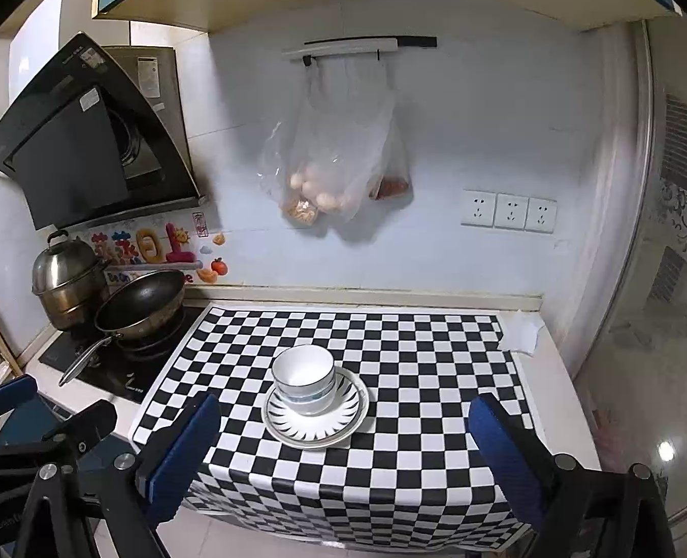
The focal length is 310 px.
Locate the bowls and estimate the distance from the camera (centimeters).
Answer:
(303, 378), 50.0 centimeters

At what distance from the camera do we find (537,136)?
553 mm

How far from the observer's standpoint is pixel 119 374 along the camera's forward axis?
0.64m

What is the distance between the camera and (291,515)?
0.47m

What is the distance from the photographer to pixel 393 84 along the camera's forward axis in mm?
563

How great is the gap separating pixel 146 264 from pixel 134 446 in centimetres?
65.6

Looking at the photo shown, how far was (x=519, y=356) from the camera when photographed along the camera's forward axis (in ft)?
2.05

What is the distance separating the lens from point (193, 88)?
24.12 inches

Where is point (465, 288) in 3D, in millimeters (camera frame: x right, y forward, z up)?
(326, 794, -22)

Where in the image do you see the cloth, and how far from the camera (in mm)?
(447, 393), 566 mm

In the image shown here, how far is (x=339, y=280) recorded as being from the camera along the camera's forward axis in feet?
2.79

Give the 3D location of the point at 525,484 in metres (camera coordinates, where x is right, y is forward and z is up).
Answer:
(0.053, 0.064, -0.058)

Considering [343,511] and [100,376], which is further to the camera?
[100,376]

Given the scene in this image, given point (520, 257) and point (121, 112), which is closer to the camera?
point (121, 112)

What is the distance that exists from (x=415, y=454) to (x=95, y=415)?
1.600 ft

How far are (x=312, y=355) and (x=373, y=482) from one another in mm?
242

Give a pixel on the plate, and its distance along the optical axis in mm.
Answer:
(317, 422), 506 mm

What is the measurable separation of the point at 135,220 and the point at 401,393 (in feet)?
3.09

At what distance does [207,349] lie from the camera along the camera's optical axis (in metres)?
0.73
